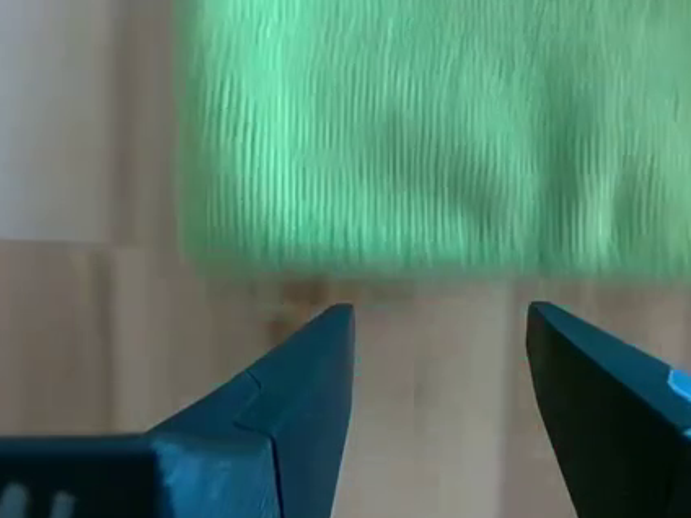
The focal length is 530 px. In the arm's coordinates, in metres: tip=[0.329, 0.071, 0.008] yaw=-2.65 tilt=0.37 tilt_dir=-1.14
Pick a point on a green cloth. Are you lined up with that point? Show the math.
Green cloth: pixel (600, 108)
Spot straight below the gripper: (437, 313)
Offset right in the image ≈ 0.037 m
Offset up in the image ≈ 0.048 m
Image right, in the arm's axes = (cos(yaw), sin(yaw)) = (cos(-2.65), sin(-2.65)) = (-0.882, -0.472)
Image up, in the arm's axes = (-sin(yaw), cos(yaw)) = (0.472, -0.882)
Move = offset right × image right + offset up × image up = 0.037 × (-0.882, -0.472) + 0.048 × (0.472, -0.882) = (-0.010, -0.060) m
New position = tip + move = (0.329, 0.071) + (-0.010, -0.060) = (0.319, 0.011) m
Distance to move = √((-0.010)² + (-0.060)²) = 0.061 m
Lined up (within 0.02 m)? 0.061 ≥ 0.02, so no
